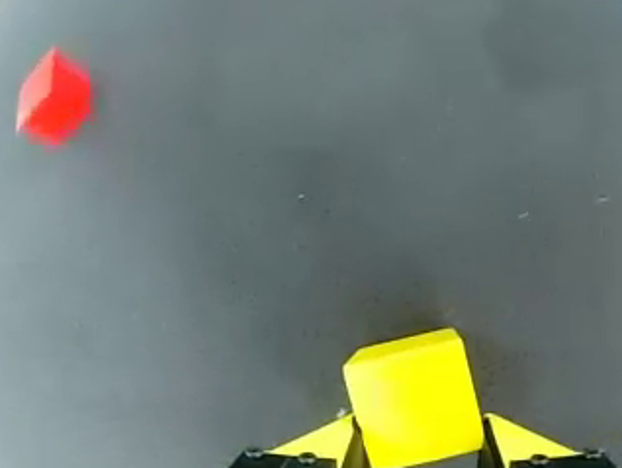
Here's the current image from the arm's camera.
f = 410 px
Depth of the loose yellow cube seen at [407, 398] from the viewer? roughly 91 mm
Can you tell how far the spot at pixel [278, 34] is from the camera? roughly 154 mm
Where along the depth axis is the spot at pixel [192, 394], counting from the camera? roughly 139 mm
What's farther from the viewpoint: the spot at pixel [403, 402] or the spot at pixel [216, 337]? the spot at pixel [216, 337]
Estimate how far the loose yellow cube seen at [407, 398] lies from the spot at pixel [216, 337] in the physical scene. roughly 75 mm
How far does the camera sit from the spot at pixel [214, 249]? roughly 145 mm
